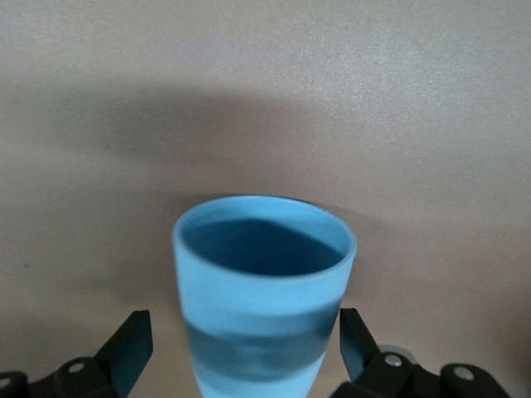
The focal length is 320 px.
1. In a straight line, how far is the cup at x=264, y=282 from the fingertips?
58 mm
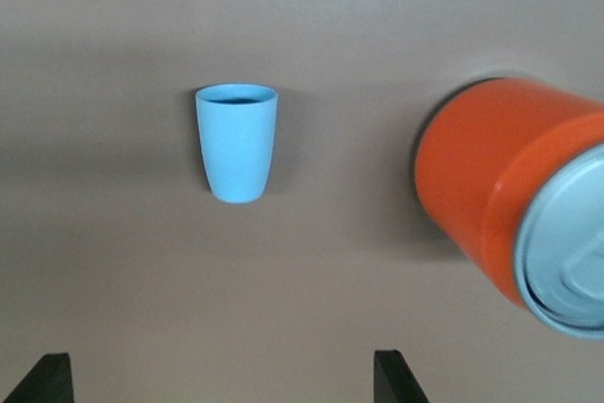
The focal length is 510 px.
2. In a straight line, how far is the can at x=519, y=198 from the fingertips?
293 mm
